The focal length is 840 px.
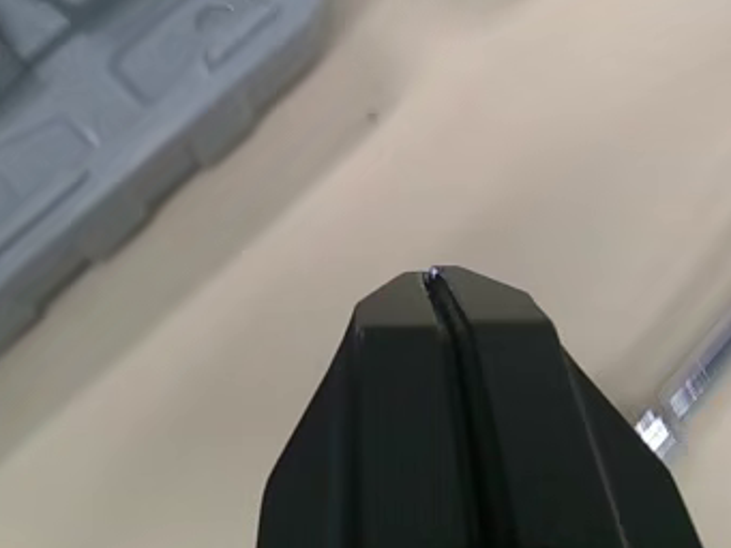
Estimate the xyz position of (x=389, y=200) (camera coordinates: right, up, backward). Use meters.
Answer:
(0.004, 0.013, -0.147)

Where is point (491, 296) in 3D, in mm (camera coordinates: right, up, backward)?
(13, -2, -84)

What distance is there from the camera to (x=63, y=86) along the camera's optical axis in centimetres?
15.2

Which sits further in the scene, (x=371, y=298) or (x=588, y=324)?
(x=588, y=324)

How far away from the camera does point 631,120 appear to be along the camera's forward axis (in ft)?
0.479

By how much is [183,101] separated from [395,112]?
0.038 meters

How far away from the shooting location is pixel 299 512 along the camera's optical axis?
6.5 centimetres

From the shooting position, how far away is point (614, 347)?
13.7cm

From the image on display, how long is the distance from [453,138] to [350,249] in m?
0.027

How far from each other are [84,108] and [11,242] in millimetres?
31

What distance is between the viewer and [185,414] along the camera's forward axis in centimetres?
14.0

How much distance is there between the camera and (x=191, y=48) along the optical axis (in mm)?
158

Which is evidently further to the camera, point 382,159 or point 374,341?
point 382,159

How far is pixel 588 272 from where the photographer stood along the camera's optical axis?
14.0cm

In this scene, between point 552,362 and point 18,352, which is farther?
point 18,352

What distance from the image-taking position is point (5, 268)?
135 mm

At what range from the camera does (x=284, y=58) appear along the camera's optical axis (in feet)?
0.468

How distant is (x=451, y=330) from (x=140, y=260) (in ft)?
0.278

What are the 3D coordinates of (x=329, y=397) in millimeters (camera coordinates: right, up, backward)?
(-3, -11, -75)

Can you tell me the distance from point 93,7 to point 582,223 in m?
0.097
